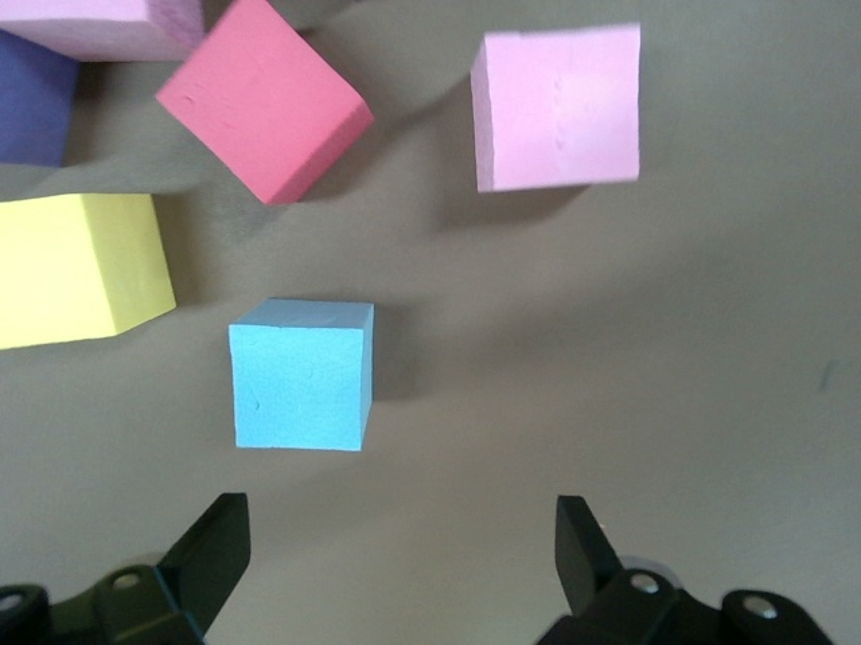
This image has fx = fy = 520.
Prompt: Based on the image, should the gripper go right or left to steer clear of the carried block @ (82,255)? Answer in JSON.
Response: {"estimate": "right"}

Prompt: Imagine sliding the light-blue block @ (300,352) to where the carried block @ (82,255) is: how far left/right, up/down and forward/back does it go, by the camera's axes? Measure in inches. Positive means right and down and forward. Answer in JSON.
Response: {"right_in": -3.6, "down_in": -1.6, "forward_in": -0.4}

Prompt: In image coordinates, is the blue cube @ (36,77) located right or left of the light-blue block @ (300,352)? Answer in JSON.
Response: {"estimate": "left"}

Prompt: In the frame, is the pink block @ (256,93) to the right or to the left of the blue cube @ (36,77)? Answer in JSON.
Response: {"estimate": "right"}

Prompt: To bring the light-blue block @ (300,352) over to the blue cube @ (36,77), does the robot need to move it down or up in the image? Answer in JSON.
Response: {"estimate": "up"}

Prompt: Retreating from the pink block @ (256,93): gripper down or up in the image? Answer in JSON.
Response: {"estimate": "down"}

